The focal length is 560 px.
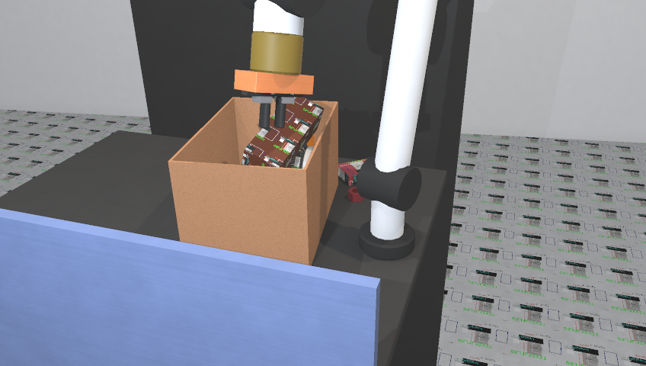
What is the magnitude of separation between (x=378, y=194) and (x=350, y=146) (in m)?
0.686

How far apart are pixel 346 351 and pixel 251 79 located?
1.210 ft

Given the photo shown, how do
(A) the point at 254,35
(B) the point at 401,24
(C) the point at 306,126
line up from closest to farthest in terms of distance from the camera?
(A) the point at 254,35 → (B) the point at 401,24 → (C) the point at 306,126

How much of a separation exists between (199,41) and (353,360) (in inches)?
52.07

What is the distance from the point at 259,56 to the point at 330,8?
90.4 cm

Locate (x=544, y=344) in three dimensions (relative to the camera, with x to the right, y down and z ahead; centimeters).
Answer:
(87.5, 63.7, 222.0)

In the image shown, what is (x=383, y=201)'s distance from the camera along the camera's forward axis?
3.559 feet

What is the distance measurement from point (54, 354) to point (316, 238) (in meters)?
0.515

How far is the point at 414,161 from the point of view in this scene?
1.707 m

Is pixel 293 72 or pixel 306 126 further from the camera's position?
pixel 306 126

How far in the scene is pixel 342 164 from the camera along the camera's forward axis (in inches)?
57.90

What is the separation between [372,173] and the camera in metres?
1.085

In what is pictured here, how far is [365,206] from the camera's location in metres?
1.325

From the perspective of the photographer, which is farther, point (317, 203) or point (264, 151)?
point (317, 203)

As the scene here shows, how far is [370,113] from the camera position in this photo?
168.4 centimetres

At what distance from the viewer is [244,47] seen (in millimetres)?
1722

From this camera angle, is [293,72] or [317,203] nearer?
[293,72]

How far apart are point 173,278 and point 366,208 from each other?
0.650 metres

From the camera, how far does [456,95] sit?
1578 millimetres

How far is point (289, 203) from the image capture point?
40.64 inches

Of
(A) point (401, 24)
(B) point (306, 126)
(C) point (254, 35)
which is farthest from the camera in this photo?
(B) point (306, 126)

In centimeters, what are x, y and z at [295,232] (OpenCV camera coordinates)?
(-5.2, 9.4, 105.9)

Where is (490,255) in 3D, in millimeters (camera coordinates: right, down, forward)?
(825, 359, 2772)
